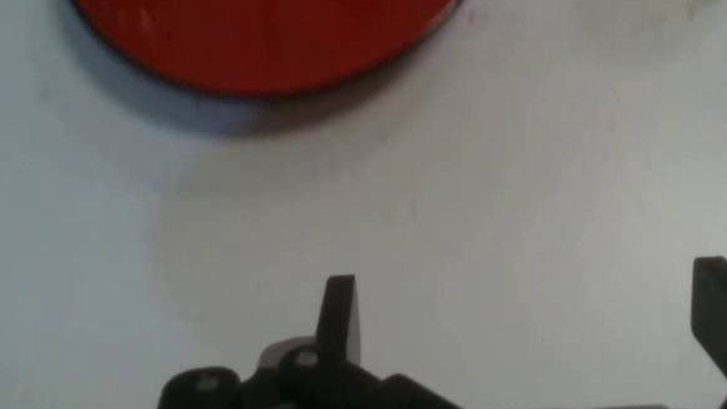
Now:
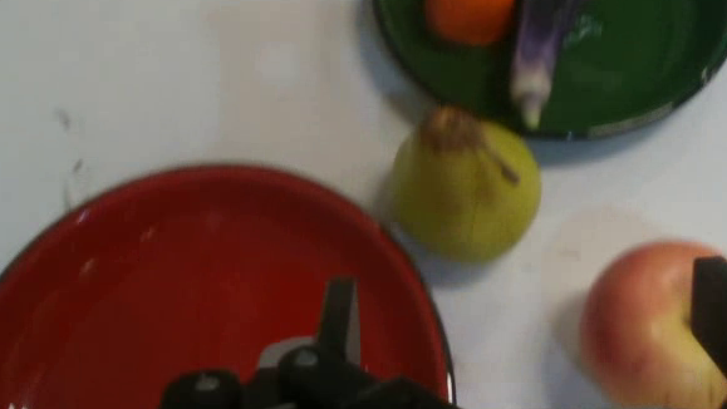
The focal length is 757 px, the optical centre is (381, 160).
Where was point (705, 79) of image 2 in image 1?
out of view
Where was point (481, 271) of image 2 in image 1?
out of view
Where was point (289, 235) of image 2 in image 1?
out of view
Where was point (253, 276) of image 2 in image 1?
out of view
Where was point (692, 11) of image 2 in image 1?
out of view
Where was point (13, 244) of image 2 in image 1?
out of view
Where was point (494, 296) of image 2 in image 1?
out of view
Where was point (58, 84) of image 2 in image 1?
out of view
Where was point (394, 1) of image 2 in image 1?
out of view
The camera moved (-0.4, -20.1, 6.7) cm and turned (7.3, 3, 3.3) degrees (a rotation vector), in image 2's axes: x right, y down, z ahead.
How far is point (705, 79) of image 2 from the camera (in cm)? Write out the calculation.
In image 1: out of view, so can't triangulate
Depth ≈ 43.2 cm
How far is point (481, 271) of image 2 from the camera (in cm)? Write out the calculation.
In image 1: out of view, so can't triangulate
Depth ≈ 41.3 cm
